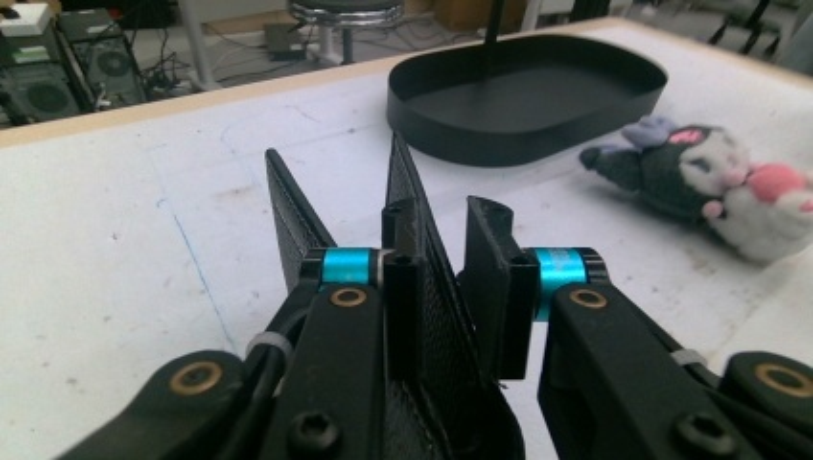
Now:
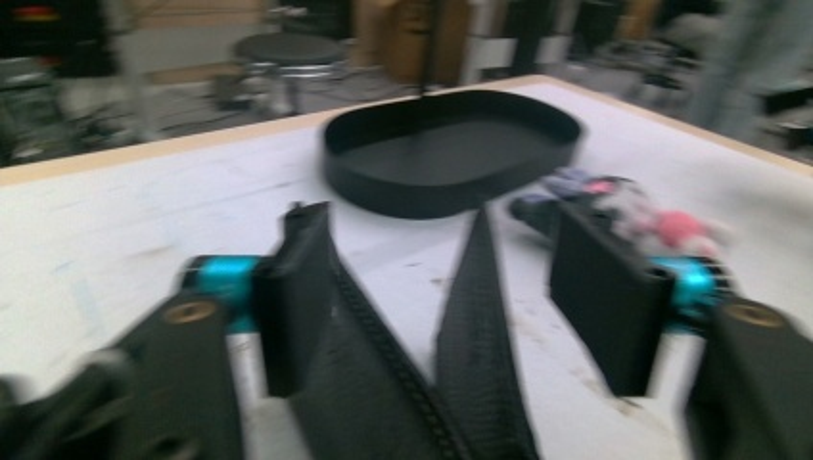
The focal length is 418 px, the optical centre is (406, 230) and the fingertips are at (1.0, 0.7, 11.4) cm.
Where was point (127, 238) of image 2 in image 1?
[213, 178]
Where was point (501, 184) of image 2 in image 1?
[577, 132]
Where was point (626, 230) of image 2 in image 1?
[715, 184]
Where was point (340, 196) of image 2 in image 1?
[409, 143]
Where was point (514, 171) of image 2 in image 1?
[591, 119]
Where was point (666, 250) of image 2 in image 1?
[759, 204]
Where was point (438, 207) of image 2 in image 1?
[510, 155]
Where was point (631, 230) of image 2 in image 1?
[721, 184]
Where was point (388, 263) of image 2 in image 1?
[459, 209]
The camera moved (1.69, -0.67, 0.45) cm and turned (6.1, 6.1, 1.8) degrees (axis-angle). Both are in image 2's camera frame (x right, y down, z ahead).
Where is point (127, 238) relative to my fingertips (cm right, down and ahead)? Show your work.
In image 1: (213, 178)
Lens distortion: small
Corrected for the turn = (213, 178) rotated by (-6.1, -6.1, -1.8) degrees = (157, 228)
Parallax in x = 157 - 127 = 30 px
Pixels from centre = 157 - 406 = -249 px
Depth = (focal length · move right - pixels from centre · move ahead) / parallax = (418 · 1.69 - (-249) · 0.45) / 30 = (706.42 - (-112.05)) / 30 = 818.47 / 30 = 27.3 cm
Right of the camera ≈ -18.4 cm
Down from the camera ≈ 0.6 cm
Offset = (right, down, depth) - fingertips = (-18.4, 0.6, 27.3) - (1.0, 0.7, 11.4) = (-19.4, -0.1, 15.9) cm
Would the fingertips close on that exact spot? no
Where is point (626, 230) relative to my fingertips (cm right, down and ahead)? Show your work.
In image 1: (715, 184)
Lens distortion: small, but the shift is too small to rely on once the turn is undone
Depth ≈ 26.4 cm
Right of the camera = (x - centre x) · depth / focal length = (626 - 406) · 26.4 / 418 = 13.9 cm
Down from the camera = (y - centre y) · depth / focal length = (230 - 230) · 26.4 / 418 = 0.0 cm
Offset = (right, down, depth) - fingertips = (13.9, 0.0, 26.4) - (1.0, 0.7, 11.4) = (12.9, -0.7, 15.0) cm
Would the fingertips close on that exact spot? no
